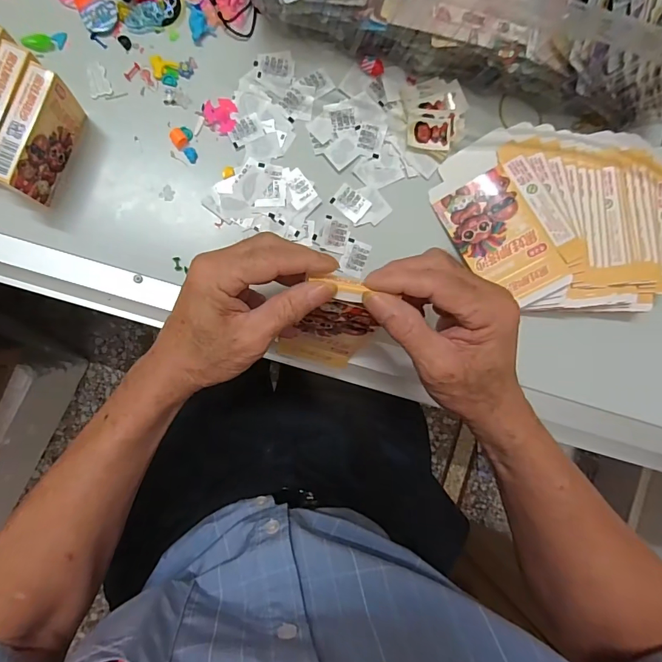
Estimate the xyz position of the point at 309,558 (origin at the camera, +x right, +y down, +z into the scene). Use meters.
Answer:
(-0.017, 0.156, 0.294)

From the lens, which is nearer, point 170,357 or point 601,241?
point 170,357

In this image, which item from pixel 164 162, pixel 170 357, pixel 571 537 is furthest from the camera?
pixel 164 162

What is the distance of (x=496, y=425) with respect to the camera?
308mm

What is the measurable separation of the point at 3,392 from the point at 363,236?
26.92 inches

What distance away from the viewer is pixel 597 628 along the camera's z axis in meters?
0.322

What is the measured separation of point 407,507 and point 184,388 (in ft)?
1.078

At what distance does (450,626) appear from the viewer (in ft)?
0.861

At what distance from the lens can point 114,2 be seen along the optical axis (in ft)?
1.130

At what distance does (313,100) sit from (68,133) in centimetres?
21.8

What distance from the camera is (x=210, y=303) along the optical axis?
0.850 feet

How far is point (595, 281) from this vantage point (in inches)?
15.96

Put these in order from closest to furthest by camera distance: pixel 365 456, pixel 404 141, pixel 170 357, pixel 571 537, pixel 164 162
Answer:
pixel 170 357 → pixel 571 537 → pixel 164 162 → pixel 404 141 → pixel 365 456

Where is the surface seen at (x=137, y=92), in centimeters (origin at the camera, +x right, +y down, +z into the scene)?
(-17.6, -21.5, 35.3)

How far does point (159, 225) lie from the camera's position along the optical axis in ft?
1.185

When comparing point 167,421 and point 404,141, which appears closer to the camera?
point 167,421

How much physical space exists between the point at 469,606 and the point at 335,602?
7.9 centimetres

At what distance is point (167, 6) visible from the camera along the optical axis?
35.4 cm

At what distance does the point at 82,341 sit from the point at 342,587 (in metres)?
0.894

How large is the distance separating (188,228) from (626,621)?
0.430 m

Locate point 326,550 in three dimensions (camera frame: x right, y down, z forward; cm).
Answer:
(-0.6, 15.2, 30.0)

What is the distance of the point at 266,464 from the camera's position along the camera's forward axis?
18.59 inches
